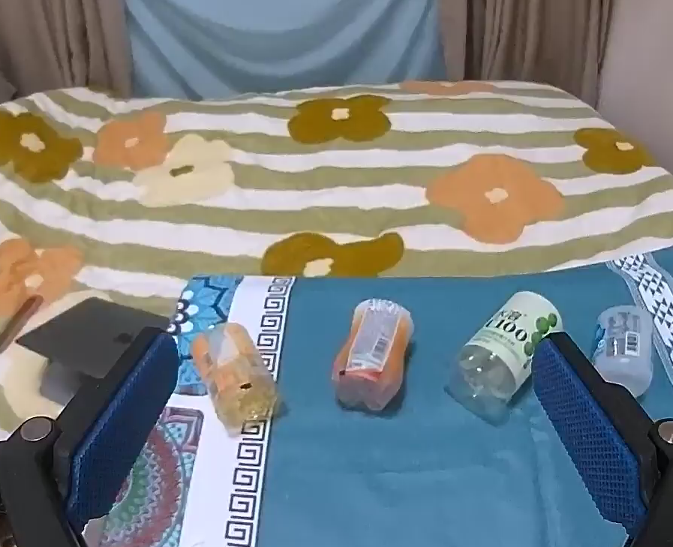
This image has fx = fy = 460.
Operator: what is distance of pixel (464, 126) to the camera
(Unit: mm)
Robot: approximately 1089 millimetres
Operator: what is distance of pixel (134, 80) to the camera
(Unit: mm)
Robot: approximately 1487 millimetres
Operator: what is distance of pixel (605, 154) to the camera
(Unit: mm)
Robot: approximately 968 millimetres
